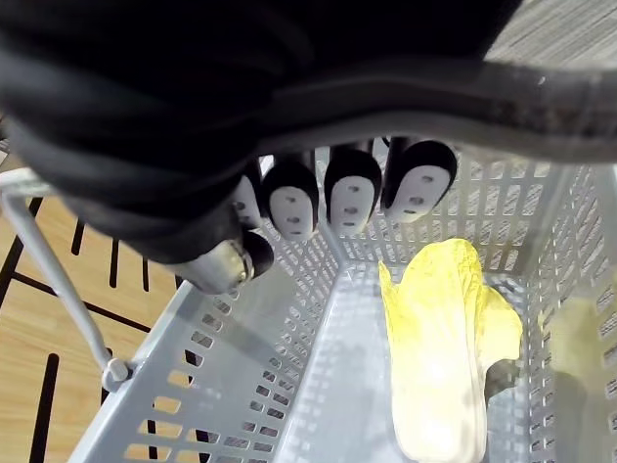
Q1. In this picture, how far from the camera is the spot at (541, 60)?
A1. 56.5 cm.

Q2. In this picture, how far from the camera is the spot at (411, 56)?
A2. 5.5 cm.

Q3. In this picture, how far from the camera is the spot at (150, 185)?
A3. 5.5 cm.

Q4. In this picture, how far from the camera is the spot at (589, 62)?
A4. 52.1 cm.

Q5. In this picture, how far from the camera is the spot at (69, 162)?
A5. 5.0 cm.

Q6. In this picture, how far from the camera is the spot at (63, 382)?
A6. 33.8 cm.

